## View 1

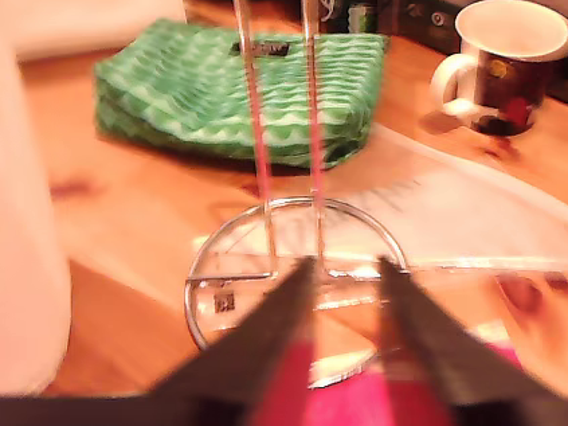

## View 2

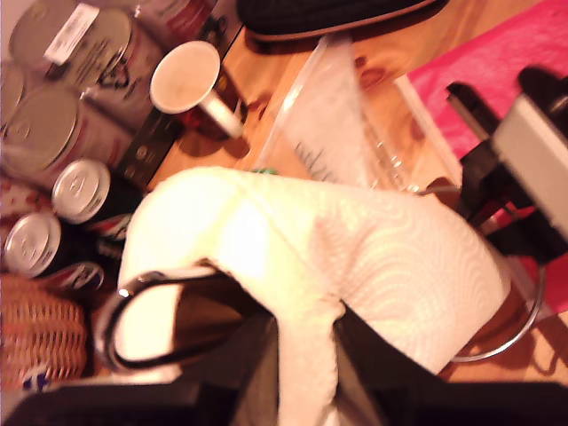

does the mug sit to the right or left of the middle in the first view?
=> right
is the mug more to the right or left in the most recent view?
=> left
